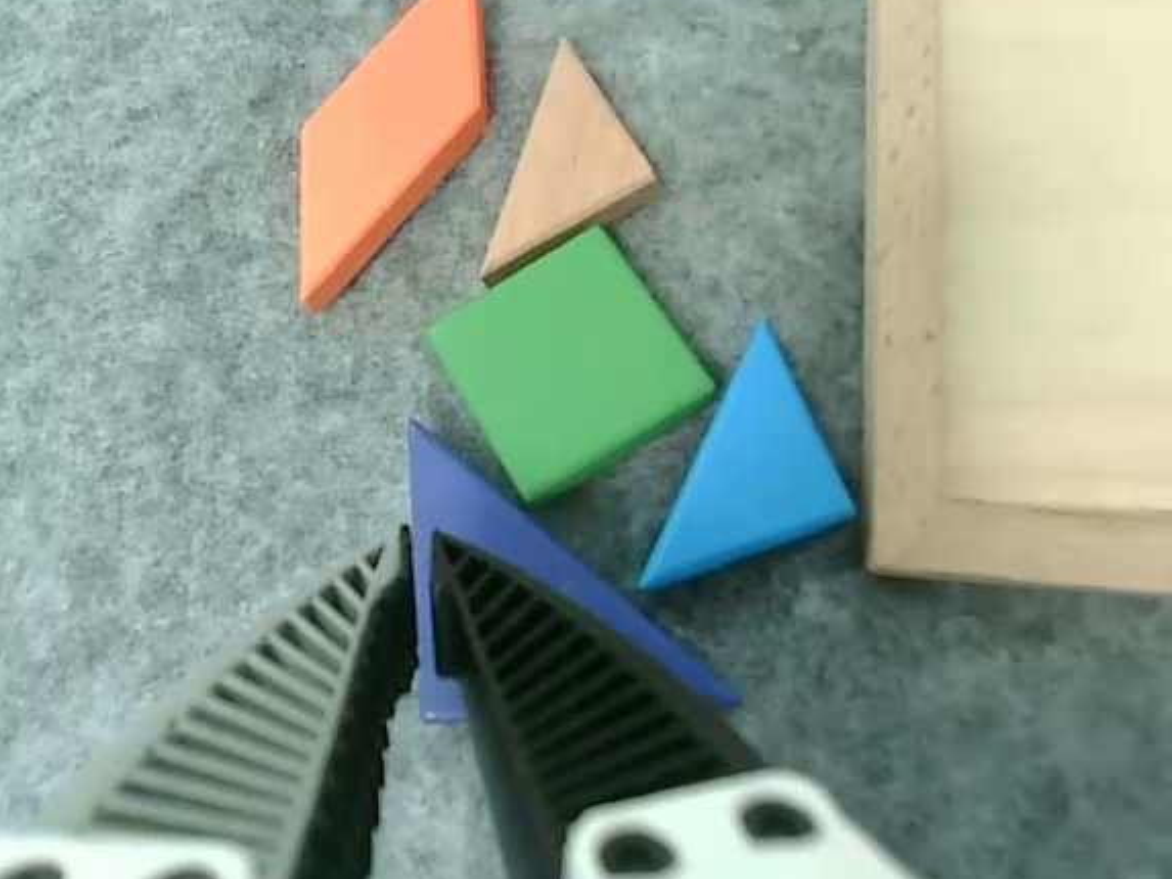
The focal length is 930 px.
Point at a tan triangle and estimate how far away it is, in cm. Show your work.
Position in the image: (567, 164)
Opposite edges: (517, 158), (643, 202)
Apparent size = √((643 - 517)² + (202 - 158)²) = 133 px
Actual size ≈ 2.4 cm
Depth = focal length × actual size / apparent size = 930 × 2.4 / 133 = 16.8 cm
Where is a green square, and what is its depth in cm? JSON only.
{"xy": [567, 366], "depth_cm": 14.8}
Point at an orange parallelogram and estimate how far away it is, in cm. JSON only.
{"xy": [391, 127], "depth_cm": 17.0}
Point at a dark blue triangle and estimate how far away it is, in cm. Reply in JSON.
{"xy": [498, 526], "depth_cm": 13.9}
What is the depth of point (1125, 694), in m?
0.137
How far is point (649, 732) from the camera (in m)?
0.085
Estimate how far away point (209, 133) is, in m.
0.183
